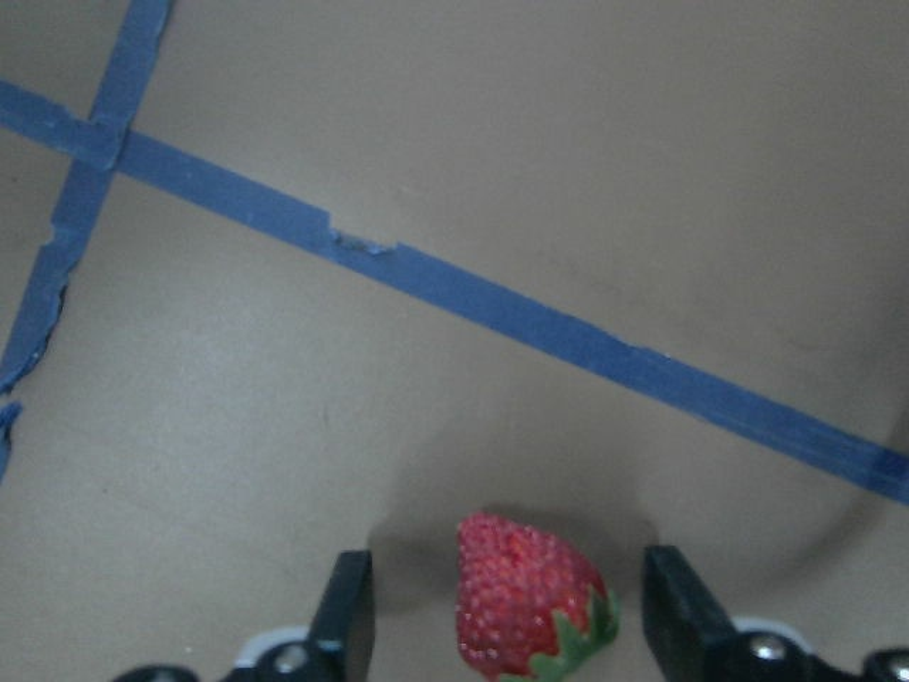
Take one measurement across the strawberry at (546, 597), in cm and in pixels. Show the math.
Physical size ≈ 3.1 cm
Endpoints: (459, 597), (614, 597)
Size in pixels = 614 - 459 = 155 px
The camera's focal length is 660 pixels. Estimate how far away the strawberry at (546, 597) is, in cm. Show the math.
Depth = focal length · physical size / size in pixels = 660 · 3.1 / 155 = 13.2 cm
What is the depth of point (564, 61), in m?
0.14
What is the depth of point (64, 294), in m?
0.15
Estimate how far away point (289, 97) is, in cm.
14.5
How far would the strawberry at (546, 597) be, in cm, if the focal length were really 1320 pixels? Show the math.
Depth = focal length · physical size / size in pixels = 1320 · 3.1 / 155 = 26.4 cm
